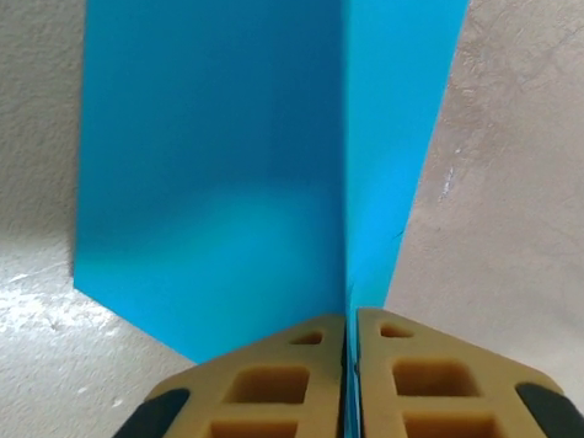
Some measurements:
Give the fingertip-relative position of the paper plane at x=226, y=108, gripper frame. 26 mm left, 36 mm up, 26 mm forward
